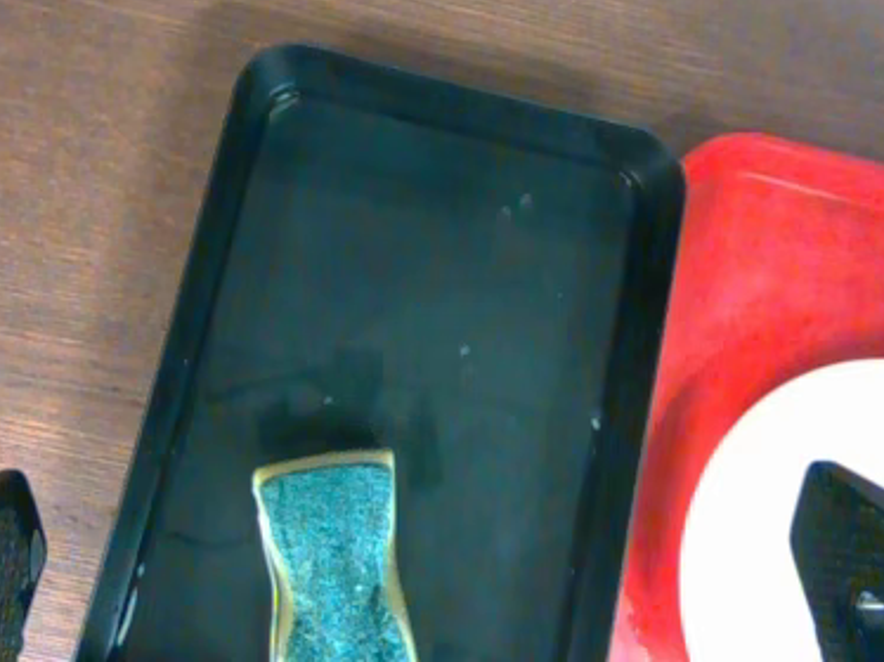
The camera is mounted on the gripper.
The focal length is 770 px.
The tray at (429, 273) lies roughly 243 millimeters from the fingertips.
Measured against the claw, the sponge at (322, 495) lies left.
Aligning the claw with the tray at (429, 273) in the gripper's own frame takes 2 millimeters to the right and 90 millimeters down.
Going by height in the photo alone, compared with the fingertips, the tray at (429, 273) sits higher.
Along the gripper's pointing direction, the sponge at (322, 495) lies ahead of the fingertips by 146 millimeters.
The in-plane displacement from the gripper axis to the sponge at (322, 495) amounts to 38 millimeters to the left and 142 millimeters down.
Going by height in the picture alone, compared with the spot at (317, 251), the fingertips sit lower.
